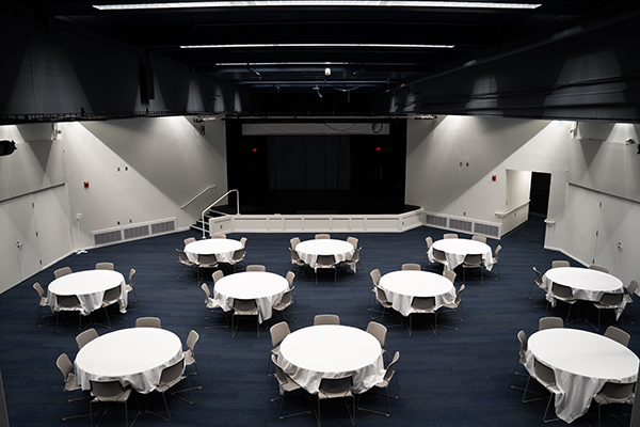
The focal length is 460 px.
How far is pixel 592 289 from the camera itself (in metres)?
8.57

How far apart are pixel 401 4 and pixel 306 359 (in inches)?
187

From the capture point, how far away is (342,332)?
22.5ft

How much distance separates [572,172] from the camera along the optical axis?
42.1ft

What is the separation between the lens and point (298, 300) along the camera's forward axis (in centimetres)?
996

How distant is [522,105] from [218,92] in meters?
9.93

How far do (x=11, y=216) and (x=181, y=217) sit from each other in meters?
6.05

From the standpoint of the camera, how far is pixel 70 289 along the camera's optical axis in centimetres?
861

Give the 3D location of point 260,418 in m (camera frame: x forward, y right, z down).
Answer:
(6.05, -0.78, 2.70)

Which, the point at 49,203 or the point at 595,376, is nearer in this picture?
the point at 595,376

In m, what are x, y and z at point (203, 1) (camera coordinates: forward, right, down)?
(5.72, -1.45, -2.63)

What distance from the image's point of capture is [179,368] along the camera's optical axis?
616cm

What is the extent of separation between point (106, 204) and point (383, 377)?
11.0 meters

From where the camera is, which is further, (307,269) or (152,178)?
(152,178)

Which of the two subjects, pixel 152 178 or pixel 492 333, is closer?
pixel 492 333

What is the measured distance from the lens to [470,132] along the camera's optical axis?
49.8 ft

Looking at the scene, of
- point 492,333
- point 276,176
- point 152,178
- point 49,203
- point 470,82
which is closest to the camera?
point 492,333

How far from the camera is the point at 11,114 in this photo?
600cm

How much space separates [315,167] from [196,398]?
18.3 metres

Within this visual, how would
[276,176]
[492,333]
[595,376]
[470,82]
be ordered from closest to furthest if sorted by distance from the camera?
[595,376] → [492,333] → [470,82] → [276,176]

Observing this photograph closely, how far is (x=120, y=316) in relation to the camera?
922 cm

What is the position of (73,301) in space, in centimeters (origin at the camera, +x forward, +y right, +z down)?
(837, -449, 160)

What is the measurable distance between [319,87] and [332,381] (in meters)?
14.7
